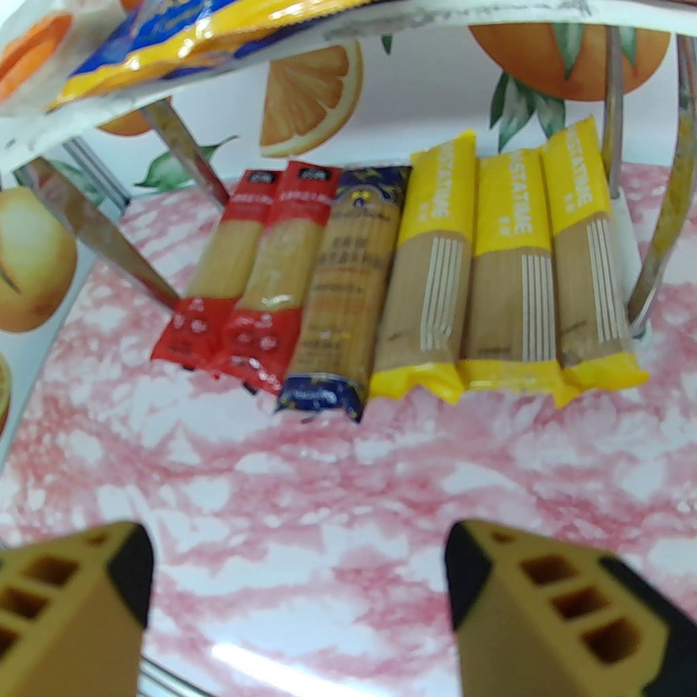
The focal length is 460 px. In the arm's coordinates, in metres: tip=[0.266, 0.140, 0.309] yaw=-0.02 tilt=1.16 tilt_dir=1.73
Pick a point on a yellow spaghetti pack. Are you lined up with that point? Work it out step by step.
Yellow spaghetti pack: pixel (427, 296)
Spot straight below the gripper: (444, 591)
Offset right in the image ≈ 0.029 m (measured parallel to the ground, though from here the point appears left of the landing spot)
Offset up in the image ≈ 0.213 m
Image right, in the arm's axes = (cos(yaw), sin(yaw)) = (cos(-0.02), sin(-0.02)) = (1.000, -0.020)
Image up, in the arm's axes = (-sin(yaw), cos(yaw)) = (0.020, 1.000)
Move = offset right · image right + offset up · image up = 0.029 · (1.000, -0.020) + 0.213 · (0.020, 1.000) = (0.033, 0.212) m
Goal = tip + move = (0.266, 0.140) + (0.033, 0.212) = (0.299, 0.352) m
Length of the move = √(0.033² + 0.212²) = 0.215 m
Lined up (within 0.02 m)? 0.215 ≥ 0.02, so no
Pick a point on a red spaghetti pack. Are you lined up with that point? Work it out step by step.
Red spaghetti pack: pixel (261, 332)
Spot straight below the gripper: (444, 591)
Offset right in the image ≈ -0.122 m
Offset up in the image ≈ 0.232 m
Image right, in the arm's axes = (cos(yaw), sin(yaw)) = (cos(-0.02), sin(-0.02)) = (1.000, -0.020)
Image up, in the arm's axes = (-sin(yaw), cos(yaw)) = (0.020, 1.000)
Move = offset right · image right + offset up · image up = -0.122 · (1.000, -0.020) + 0.232 · (0.020, 1.000) = (-0.117, 0.234) m
Goal = tip + move = (0.266, 0.140) + (-0.117, 0.234) = (0.149, 0.374) m
Length of the move = √((-0.117)² + 0.234²) = 0.262 m
Lined up (within 0.02 m)? 0.262 ≥ 0.02, so no
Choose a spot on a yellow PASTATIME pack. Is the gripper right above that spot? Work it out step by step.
Yellow PASTATIME pack: pixel (508, 342)
Spot straight below the gripper: (444, 591)
Offset right in the image ≈ 0.083 m
Offset up in the image ≈ 0.166 m
Image right, in the arm's axes = (cos(yaw), sin(yaw)) = (cos(-0.02), sin(-0.02)) = (1.000, -0.020)
Image up, in the arm's axes = (-sin(yaw), cos(yaw)) = (0.020, 1.000)
Move = offset right · image right + offset up · image up = 0.083 · (1.000, -0.020) + 0.166 · (0.020, 1.000) = (0.086, 0.164) m
Goal = tip + move = (0.266, 0.140) + (0.086, 0.164) = (0.352, 0.304) m
Length of the move = √(0.086² + 0.164²) = 0.185 m
Lined up (within 0.02 m)? 0.185 ≥ 0.02, so no
